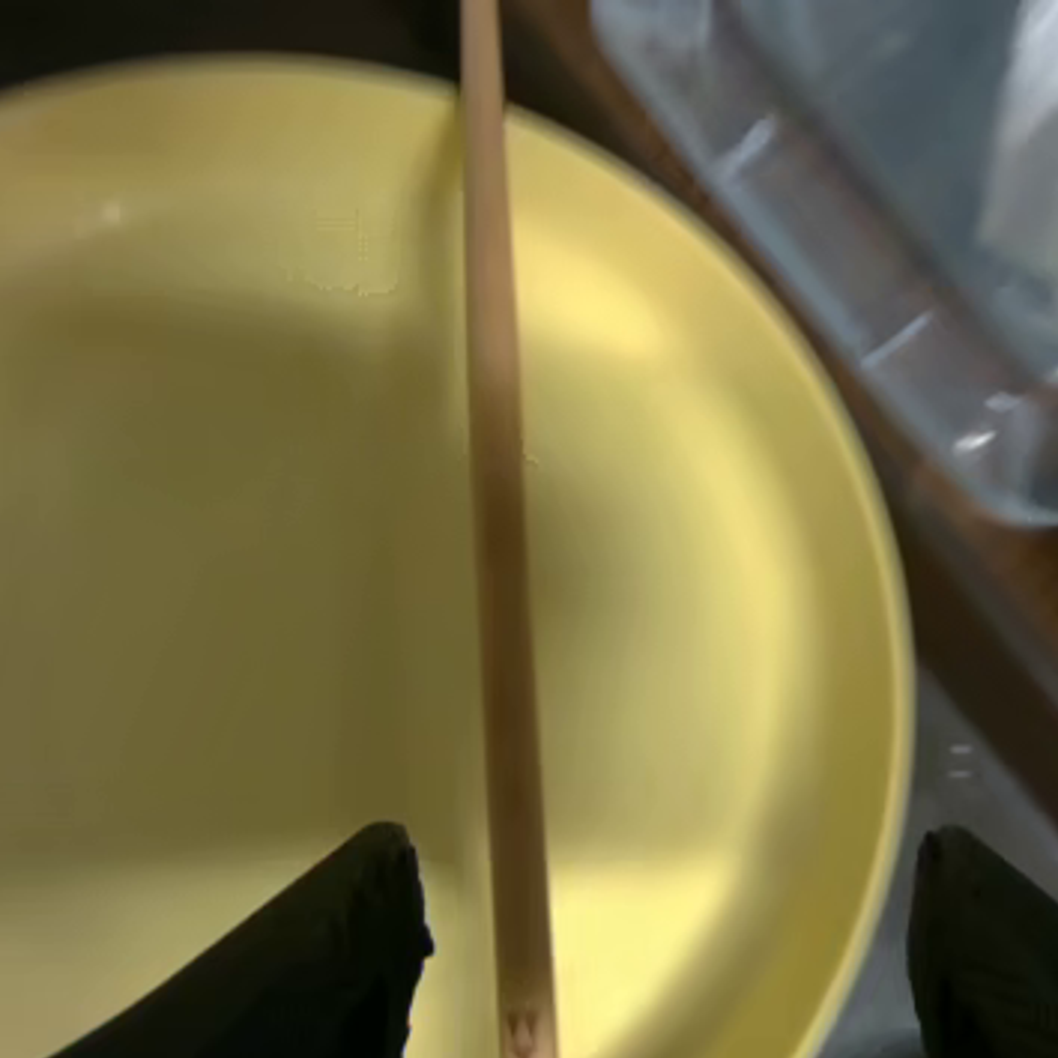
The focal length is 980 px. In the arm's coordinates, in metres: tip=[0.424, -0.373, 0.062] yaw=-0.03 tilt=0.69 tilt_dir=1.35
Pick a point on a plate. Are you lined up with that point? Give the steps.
Plate: pixel (85, 673)
Where the gripper would land if it went straight down: (584, 834)
Offset right in the image ≈ -0.078 m
Offset up in the image ≈ 0.024 m
Image right, in the arm's axes = (cos(yaw), sin(yaw)) = (cos(-0.03), sin(-0.03)) = (1.000, -0.030)
Image up, in the arm's axes = (-sin(yaw), cos(yaw)) = (0.030, 1.000)
Move = offset right × image right + offset up × image up = -0.078 × (1.000, -0.030) + 0.024 × (0.030, 1.000) = (-0.077, 0.026) m
New position = tip + move = (0.424, -0.373) + (-0.077, 0.026) = (0.347, -0.347) m
Length of the move = √((-0.077)² + 0.026²) = 0.081 m
Lined up (within 0.02 m)? 0.081 ≥ 0.02, so no
